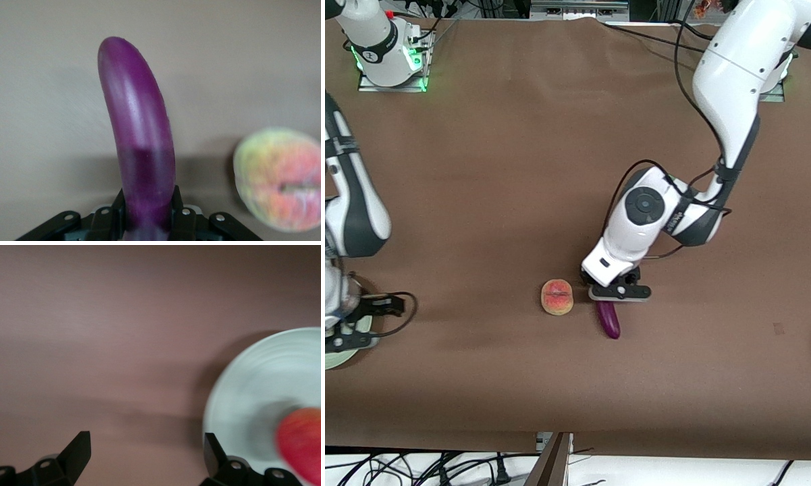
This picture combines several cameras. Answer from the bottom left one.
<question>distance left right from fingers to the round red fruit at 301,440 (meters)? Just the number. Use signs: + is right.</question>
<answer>+0.157</answer>
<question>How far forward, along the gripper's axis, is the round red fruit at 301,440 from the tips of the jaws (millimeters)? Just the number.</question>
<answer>34</answer>
